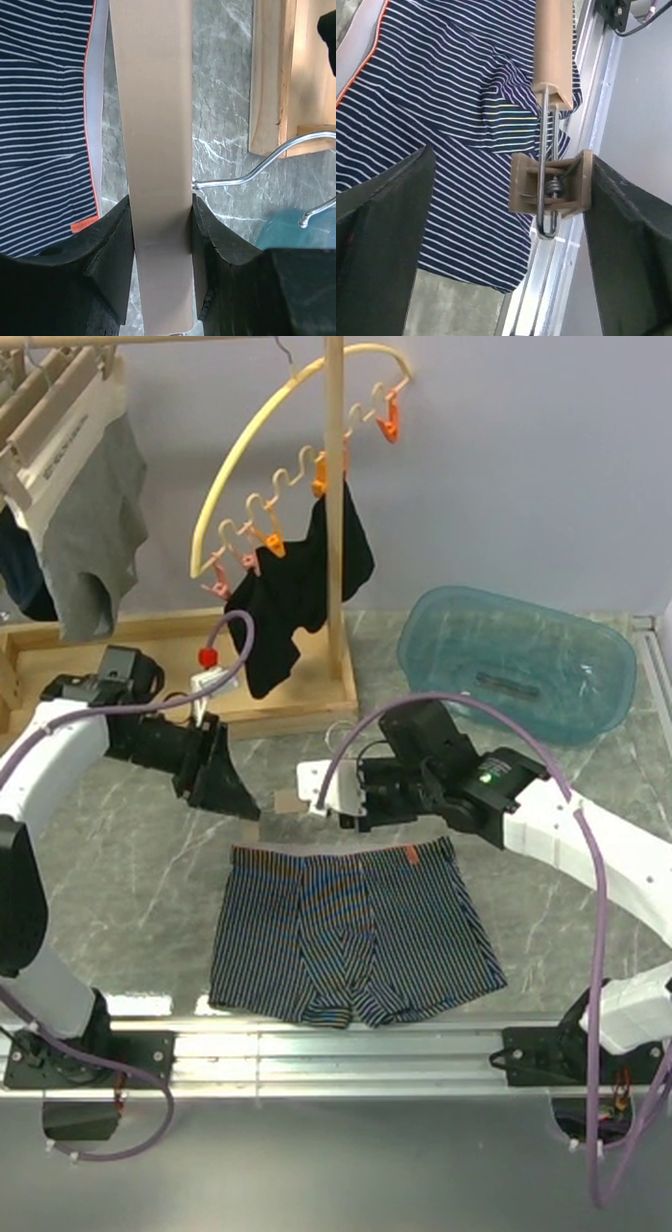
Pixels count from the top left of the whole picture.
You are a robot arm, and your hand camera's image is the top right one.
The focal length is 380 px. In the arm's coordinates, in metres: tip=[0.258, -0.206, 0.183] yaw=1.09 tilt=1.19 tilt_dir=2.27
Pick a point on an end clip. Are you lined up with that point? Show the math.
End clip: at (551, 185)
Where the gripper would land, going straight down: (506, 159)
Offset right in the picture ≈ 0.003 m
Offset up in the picture ≈ -0.010 m
Picture right, in the arm's axes = (cos(yaw), sin(yaw)) = (cos(1.09), sin(1.09)) = (0.462, 0.887)
Picture up, in the arm's axes = (-sin(yaw), cos(yaw)) = (-0.887, 0.462)
Move = offset right · picture right + offset up · picture up = 0.003 · (0.462, 0.887) + (-0.010) · (-0.887, 0.462) = (0.010, -0.002) m
Goal = tip + move = (0.258, -0.206) + (0.010, -0.002) = (0.268, -0.208) m
Length of the move = √(0.010² + (-0.002)²) = 0.010 m
Lined up (within 0.02 m)? 0.010 < 0.02, so yes
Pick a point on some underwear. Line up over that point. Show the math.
Underwear: at (438, 55)
Where the gripper would land, going straight down: (506, 159)
Offset right in the picture ≈ 0.067 m, after correcting for the viewing angle (in raw pixels, the point is left of the landing spot)
Offset up in the picture ≈ 0.095 m
Picture right, in the arm's axes = (cos(yaw), sin(yaw)) = (cos(1.09), sin(1.09)) = (0.462, 0.887)
Picture up, in the arm's axes = (-sin(yaw), cos(yaw)) = (-0.887, 0.462)
Move = offset right · picture right + offset up · picture up = 0.067 · (0.462, 0.887) + 0.095 · (-0.887, 0.462) = (-0.053, 0.103) m
Goal = tip + move = (0.258, -0.206) + (-0.053, 0.103) = (0.205, -0.103) m
Length of the move = √((-0.053)² + 0.103²) = 0.116 m
Lined up already (within 0.02 m)? 0.116 ≥ 0.02, so no
